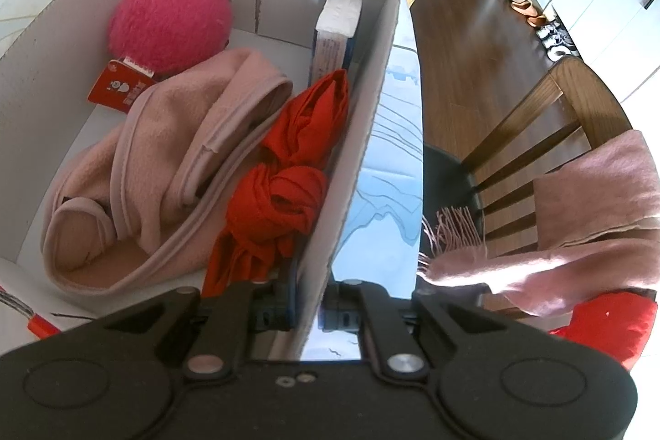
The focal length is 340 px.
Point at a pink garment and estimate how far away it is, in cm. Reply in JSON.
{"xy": [163, 167], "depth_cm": 17.7}
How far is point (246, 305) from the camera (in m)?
0.08
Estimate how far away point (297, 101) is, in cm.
20.6
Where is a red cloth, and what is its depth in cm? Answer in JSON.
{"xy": [287, 186], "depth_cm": 18.1}
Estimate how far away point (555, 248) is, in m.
0.37
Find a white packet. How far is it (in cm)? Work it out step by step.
Position in the image: (337, 30)
Edges: (315, 35), (348, 44)
Size in the image = √((348 − 315)² + (44 − 35)²) = 34 px
Real size ≈ 2.2 cm
Depth = focal length × real size ÷ size in the image = 340 × 2.2 ÷ 34 = 22.0 cm
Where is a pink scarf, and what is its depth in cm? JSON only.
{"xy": [588, 235], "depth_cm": 33.4}
